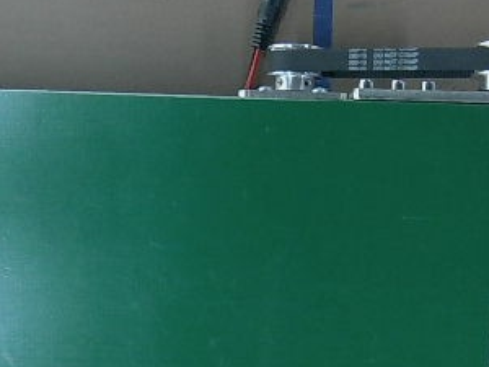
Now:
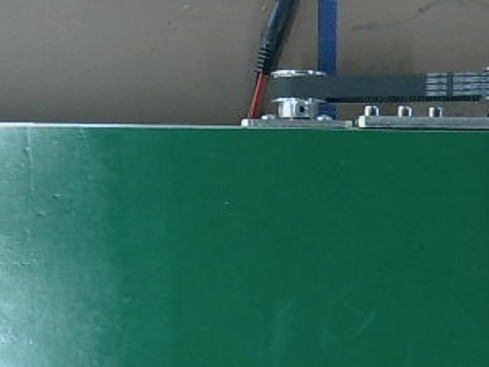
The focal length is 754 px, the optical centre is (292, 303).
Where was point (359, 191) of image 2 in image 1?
[352, 162]
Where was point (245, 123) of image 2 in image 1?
[242, 93]
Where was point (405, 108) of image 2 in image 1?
[398, 82]
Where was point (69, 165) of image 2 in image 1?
[68, 131]
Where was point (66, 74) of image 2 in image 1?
[65, 45]
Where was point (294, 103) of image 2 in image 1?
[290, 76]
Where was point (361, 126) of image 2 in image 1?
[355, 98]
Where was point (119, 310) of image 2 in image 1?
[116, 276]
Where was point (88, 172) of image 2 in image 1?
[87, 138]
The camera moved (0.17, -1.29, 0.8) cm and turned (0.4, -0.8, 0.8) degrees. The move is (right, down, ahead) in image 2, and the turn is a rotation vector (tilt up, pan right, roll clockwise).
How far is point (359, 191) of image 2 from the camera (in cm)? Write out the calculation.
Match in image 1: (352, 162)
Lens distortion: small
With the camera's turn undone = (352, 162) rotated by (-0.4, 0.8, -0.8) degrees = (361, 166)
Disparity in y = 166 - 191 = -25 px
Pixels from centre = 166 - 303 = -137 px
Depth = (focal length × move down - pixels from centre × move ahead) / disparity = (754 × (-1.29) - (-137) × 0.8) / (-25) = (-972.66 - (-109.6)) / (-25) = -863.06 / (-25) = 34.5 cm
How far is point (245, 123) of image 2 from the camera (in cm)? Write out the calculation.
Match in image 1: (242, 93)
Lens distortion: small
With the camera's turn undone = (242, 93) rotated by (-0.4, 0.8, -0.8) degrees = (250, 99)
Disparity in y = 99 - 123 = -24 px
Pixels from centre = 99 - 303 = -204 px
Depth = (focal length × move down - pixels from centre × move ahead) / disparity = (754 × (-1.29) - (-204) × 0.8) / (-24) = (-972.66 - (-163.2)) / (-24) = -809.46 / (-24) = 33.7 cm
